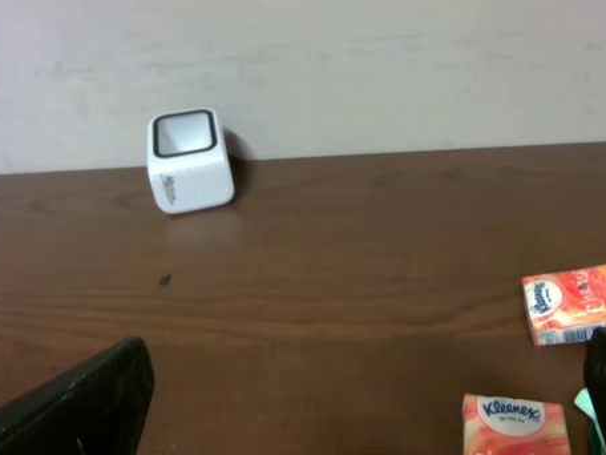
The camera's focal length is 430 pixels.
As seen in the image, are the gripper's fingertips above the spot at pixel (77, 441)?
yes
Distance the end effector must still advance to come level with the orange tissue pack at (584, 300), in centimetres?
17.0
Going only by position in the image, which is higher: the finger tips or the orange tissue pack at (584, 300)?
the orange tissue pack at (584, 300)
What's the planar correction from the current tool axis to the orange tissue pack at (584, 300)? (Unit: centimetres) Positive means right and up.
[15.1, -10.3]
